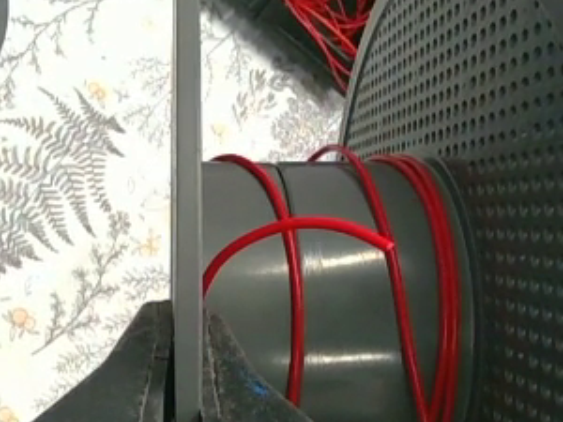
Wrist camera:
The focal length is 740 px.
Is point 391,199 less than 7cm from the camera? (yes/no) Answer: No
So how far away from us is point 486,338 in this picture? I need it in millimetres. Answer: That's 149mm.
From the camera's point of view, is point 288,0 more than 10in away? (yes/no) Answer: Yes
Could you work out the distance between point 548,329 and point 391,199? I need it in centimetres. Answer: It comes to 4.9cm.
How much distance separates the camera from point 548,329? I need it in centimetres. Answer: Point 548,329 sits about 13.0cm away.
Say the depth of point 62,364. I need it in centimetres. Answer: The depth is 45.5cm.
